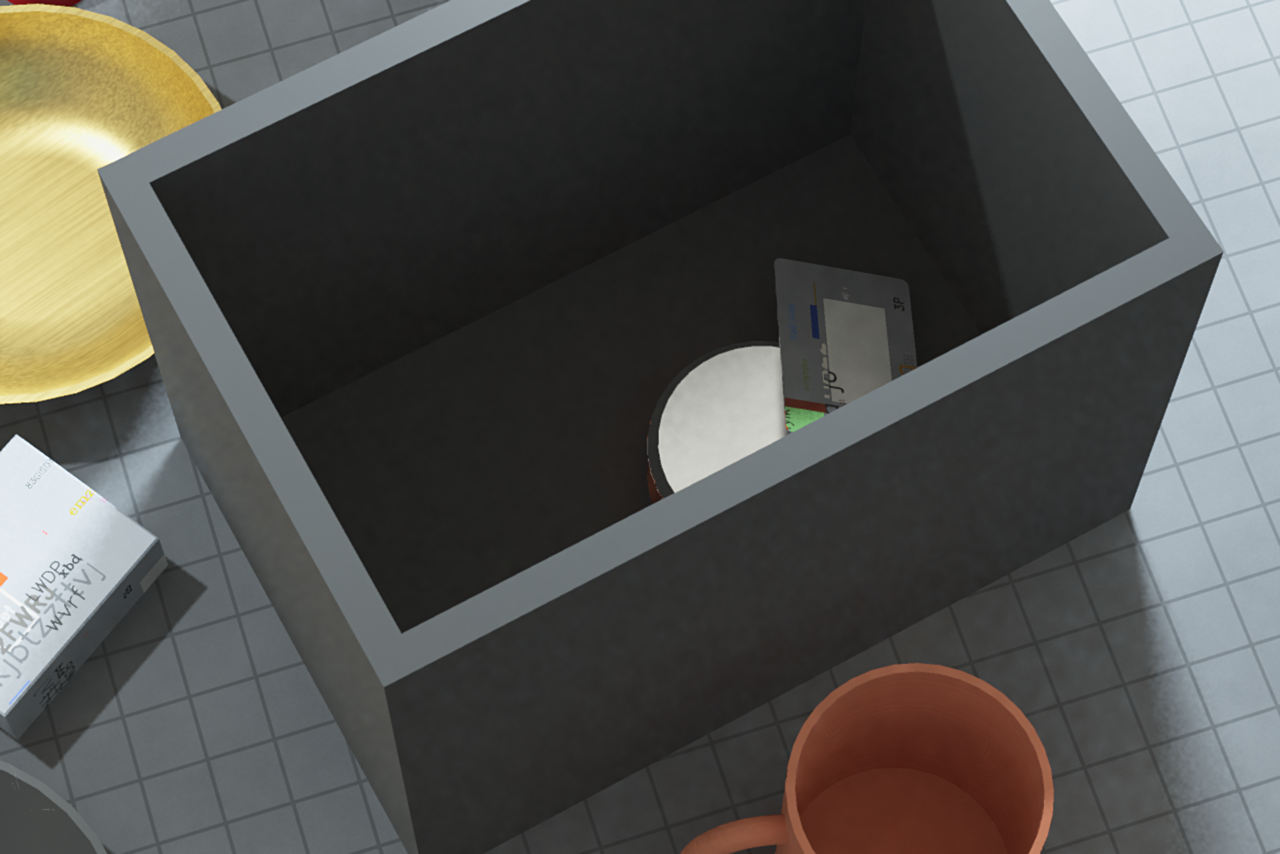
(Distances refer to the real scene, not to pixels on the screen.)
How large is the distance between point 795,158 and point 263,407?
343mm

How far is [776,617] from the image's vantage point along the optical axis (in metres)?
1.165

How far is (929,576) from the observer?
121.9cm

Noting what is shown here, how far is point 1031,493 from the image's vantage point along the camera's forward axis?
1.196m

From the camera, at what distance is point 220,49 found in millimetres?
1357

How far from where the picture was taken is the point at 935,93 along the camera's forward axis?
1222mm

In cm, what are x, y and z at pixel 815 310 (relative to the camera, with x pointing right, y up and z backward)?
(6.6, 4.4, -127.7)

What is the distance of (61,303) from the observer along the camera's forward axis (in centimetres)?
130.8

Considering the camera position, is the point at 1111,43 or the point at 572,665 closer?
the point at 572,665

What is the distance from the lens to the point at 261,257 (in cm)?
117.1

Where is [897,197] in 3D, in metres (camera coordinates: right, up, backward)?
(0.100, 0.089, -1.321)

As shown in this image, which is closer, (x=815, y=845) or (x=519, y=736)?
(x=519, y=736)

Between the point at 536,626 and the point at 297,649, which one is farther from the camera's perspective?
the point at 297,649

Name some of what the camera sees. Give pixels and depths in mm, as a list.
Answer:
- card (838, 336): 1272 mm

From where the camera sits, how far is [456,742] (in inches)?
43.36

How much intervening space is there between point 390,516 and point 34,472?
13.3cm

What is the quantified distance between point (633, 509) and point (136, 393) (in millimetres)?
196

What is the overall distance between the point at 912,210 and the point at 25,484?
1.158ft
